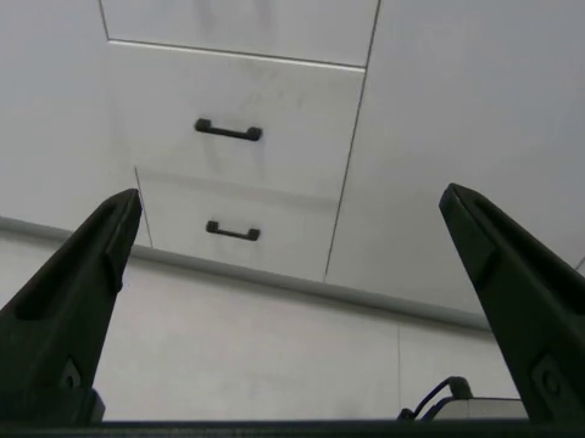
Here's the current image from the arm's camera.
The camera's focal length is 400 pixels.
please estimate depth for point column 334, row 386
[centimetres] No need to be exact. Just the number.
75
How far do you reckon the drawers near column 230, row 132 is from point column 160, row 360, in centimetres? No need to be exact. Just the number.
47
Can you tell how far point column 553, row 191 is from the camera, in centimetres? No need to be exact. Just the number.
61
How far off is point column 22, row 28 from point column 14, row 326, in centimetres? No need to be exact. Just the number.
70
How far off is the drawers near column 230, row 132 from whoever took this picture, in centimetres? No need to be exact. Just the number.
59
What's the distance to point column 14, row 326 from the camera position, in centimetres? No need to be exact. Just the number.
7
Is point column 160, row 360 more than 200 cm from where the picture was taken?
nope
